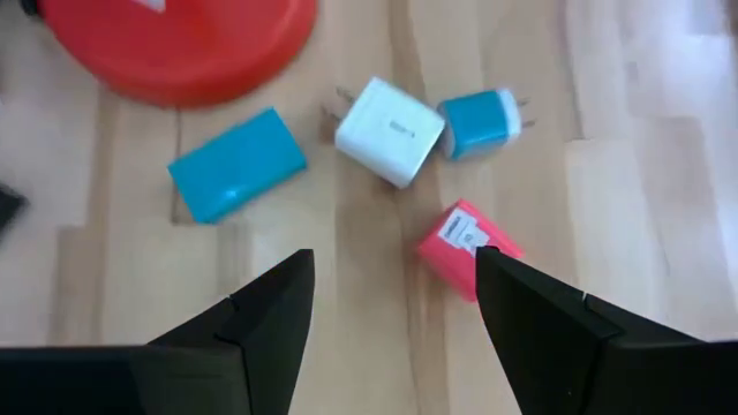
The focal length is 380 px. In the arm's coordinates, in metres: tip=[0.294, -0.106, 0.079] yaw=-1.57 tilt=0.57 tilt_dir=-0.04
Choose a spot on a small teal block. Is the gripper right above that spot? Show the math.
Small teal block: pixel (481, 122)
Spot straight below the gripper: (380, 278)
Offset right in the picture: about 0.050 m
Offset up in the picture: about 0.079 m
Picture right, in the arm's axes = (cos(yaw), sin(yaw)) = (cos(-1.57), sin(-1.57)) = (0.001, -1.000)
Picture up, in the arm's axes = (-sin(yaw), cos(yaw)) = (1.000, 0.001)
Move = offset right * picture right + offset up * picture up = 0.050 * (0.001, -1.000) + 0.079 * (1.000, 0.001) = (0.079, -0.050) m
Target = tip + move = (0.294, -0.106) + (0.079, -0.050) = (0.373, -0.156) m
Length of the move = sqrt(0.079^2 + (-0.050)^2) = 0.093 m
Lined up (within 0.02 m)? 0.093 >= 0.02, so no
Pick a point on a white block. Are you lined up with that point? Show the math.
White block: pixel (390, 130)
Spot straight below the gripper: (380, 278)
Offset right in the picture: about 0.003 m
Offset up in the picture: about 0.074 m
Picture right, in the arm's axes = (cos(yaw), sin(yaw)) = (cos(-1.57), sin(-1.57)) = (0.001, -1.000)
Picture up, in the arm's axes = (-sin(yaw), cos(yaw)) = (1.000, 0.001)
Move = offset right * picture right + offset up * picture up = 0.003 * (0.001, -1.000) + 0.074 * (1.000, 0.001) = (0.074, -0.003) m
Target = tip + move = (0.294, -0.106) + (0.074, -0.003) = (0.368, -0.109) m
Length of the move = sqrt(0.074^2 + (-0.003)^2) = 0.074 m
Lined up (within 0.02 m)? 0.074 >= 0.02, so no
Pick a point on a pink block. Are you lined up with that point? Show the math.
Pink block: pixel (464, 244)
Spot straight below the gripper: (380, 278)
Offset right in the picture: about 0.038 m
Offset up in the picture: about 0.016 m
Picture right, in the arm's axes = (cos(yaw), sin(yaw)) = (cos(-1.57), sin(-1.57)) = (0.001, -1.000)
Picture up, in the arm's axes = (-sin(yaw), cos(yaw)) = (1.000, 0.001)
Move = offset right * picture right + offset up * picture up = 0.038 * (0.001, -1.000) + 0.016 * (1.000, 0.001) = (0.016, -0.038) m
Target = tip + move = (0.294, -0.106) + (0.016, -0.038) = (0.310, -0.144) m
Length of the move = sqrt(0.016^2 + (-0.038)^2) = 0.041 m
Lined up (within 0.02 m)? 0.041 >= 0.02, so no
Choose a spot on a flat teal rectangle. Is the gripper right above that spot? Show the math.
Flat teal rectangle: pixel (236, 164)
Spot straight below the gripper: (380, 278)
Offset right in the picture: about -0.077 m
Offset up in the picture: about 0.058 m
Picture right, in the arm's axes = (cos(yaw), sin(yaw)) = (cos(-1.57), sin(-1.57)) = (0.001, -1.000)
Picture up, in the arm's axes = (-sin(yaw), cos(yaw)) = (1.000, 0.001)
Move = offset right * picture right + offset up * picture up = -0.077 * (0.001, -1.000) + 0.058 * (1.000, 0.001) = (0.058, 0.077) m
Target = tip + move = (0.294, -0.106) + (0.058, 0.077) = (0.352, -0.029) m
Length of the move = sqrt(0.058^2 + 0.077^2) = 0.096 m
Lined up (within 0.02 m)? 0.096 >= 0.02, so no
